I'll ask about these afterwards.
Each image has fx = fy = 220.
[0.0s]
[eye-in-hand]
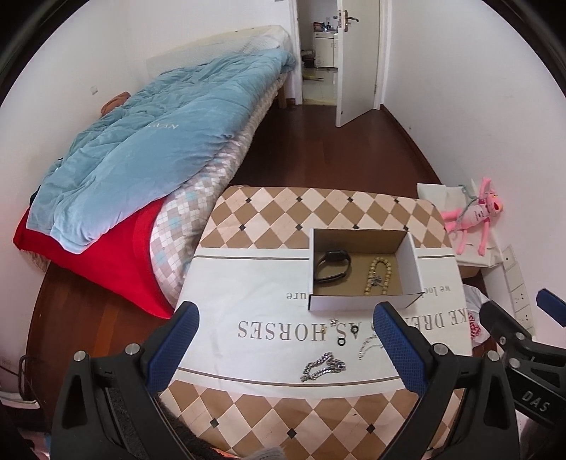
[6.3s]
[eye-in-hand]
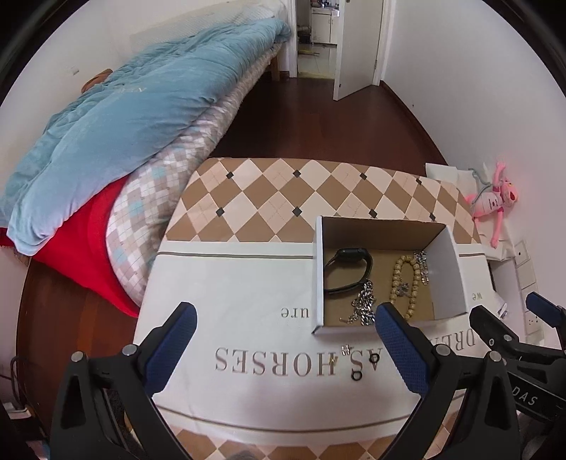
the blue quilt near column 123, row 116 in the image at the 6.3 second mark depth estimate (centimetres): 27.8
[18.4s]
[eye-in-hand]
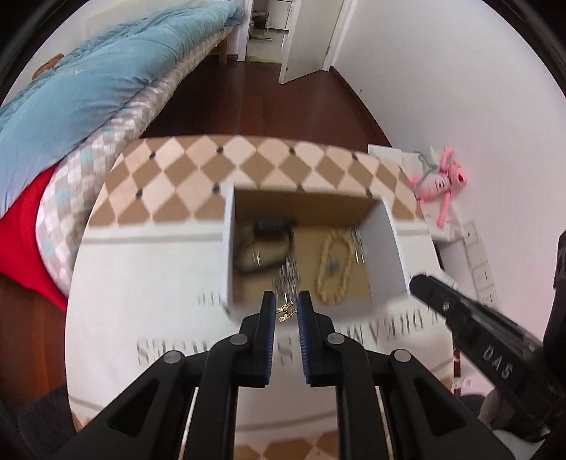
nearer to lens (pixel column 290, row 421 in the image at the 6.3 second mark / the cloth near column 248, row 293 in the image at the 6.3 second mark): pixel column 290, row 421 in the image at the 6.3 second mark
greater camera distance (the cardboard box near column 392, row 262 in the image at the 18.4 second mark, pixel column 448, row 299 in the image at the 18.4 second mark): cardboard box near column 392, row 262 in the image at the 18.4 second mark
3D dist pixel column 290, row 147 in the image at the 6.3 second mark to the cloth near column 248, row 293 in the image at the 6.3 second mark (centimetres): 101.8
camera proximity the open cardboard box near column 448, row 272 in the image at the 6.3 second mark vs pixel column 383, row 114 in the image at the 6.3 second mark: open cardboard box near column 448, row 272 in the image at the 6.3 second mark
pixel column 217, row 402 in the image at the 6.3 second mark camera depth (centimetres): 19.6
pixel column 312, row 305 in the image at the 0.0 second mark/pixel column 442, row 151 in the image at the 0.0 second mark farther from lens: pixel column 442, row 151 in the image at the 0.0 second mark
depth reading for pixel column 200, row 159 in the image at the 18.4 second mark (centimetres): 31.0
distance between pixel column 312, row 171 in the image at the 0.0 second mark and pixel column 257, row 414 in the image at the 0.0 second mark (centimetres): 125.4
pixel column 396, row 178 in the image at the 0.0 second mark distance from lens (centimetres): 122.0
